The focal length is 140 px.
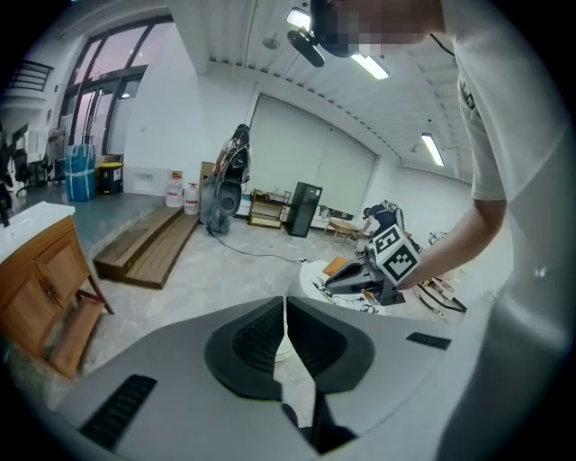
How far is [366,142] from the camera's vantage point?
2.818 m

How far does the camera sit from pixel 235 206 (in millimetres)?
1775

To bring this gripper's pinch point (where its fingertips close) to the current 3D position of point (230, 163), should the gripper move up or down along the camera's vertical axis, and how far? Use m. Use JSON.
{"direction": "up", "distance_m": 0.895}

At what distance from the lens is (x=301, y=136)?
252.3 cm

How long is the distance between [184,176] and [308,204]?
7.620 ft

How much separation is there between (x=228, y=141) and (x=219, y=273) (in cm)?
153.9

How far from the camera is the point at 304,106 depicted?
2152 millimetres

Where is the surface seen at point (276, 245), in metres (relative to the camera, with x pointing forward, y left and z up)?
(2.133, 0.136, -0.223)

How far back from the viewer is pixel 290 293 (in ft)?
3.846

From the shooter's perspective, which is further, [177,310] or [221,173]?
[221,173]

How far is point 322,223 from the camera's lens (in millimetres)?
3343

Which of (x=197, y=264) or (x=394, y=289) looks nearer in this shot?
(x=394, y=289)

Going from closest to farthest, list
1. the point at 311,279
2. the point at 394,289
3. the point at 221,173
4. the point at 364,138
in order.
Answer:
the point at 394,289 → the point at 311,279 → the point at 221,173 → the point at 364,138

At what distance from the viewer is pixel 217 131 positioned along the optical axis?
75.81 inches

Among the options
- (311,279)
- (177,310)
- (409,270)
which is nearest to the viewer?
(409,270)

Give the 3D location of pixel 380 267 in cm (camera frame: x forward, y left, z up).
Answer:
(20.8, -16.7, -6.5)

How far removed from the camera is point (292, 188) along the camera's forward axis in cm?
293.7

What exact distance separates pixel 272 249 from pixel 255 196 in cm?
114.5

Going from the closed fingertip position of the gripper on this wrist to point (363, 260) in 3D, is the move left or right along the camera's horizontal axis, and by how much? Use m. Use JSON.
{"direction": "right", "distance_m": 0.164}

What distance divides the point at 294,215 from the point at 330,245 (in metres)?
0.995

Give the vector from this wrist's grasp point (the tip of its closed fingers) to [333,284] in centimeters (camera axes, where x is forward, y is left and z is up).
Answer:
(16.8, -9.7, -6.2)

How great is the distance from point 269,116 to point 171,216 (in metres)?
2.482

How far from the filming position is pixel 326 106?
86.66 inches

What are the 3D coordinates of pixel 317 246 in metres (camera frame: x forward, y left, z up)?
(2.546, -0.608, -0.287)

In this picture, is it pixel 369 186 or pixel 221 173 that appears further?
pixel 369 186

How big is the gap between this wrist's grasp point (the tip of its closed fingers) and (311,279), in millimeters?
1163

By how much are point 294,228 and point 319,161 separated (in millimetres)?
1670
